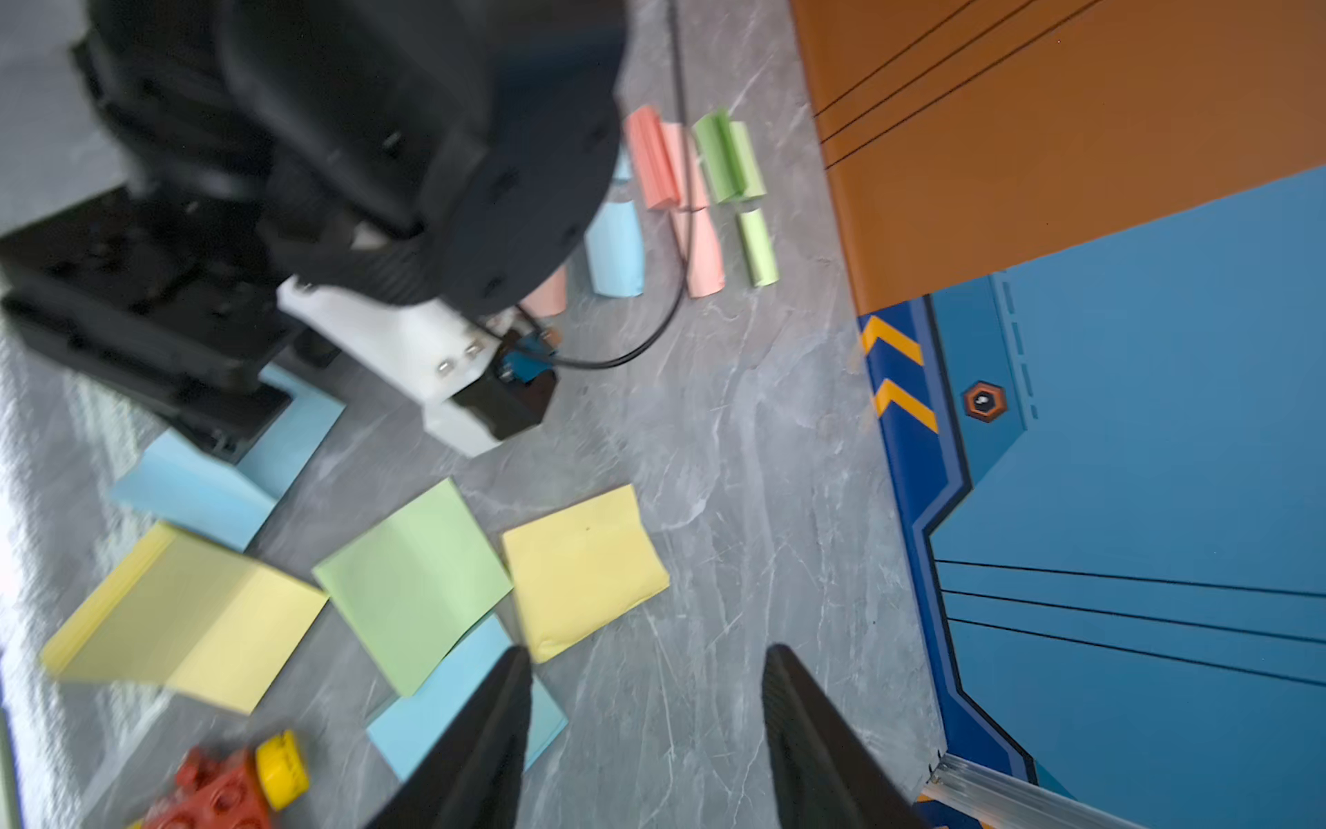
The real-world width of the loose yellow page is close to 105 millimetres.
Along the camera's viewing axis, the loose yellow page is 321 millimetres out.
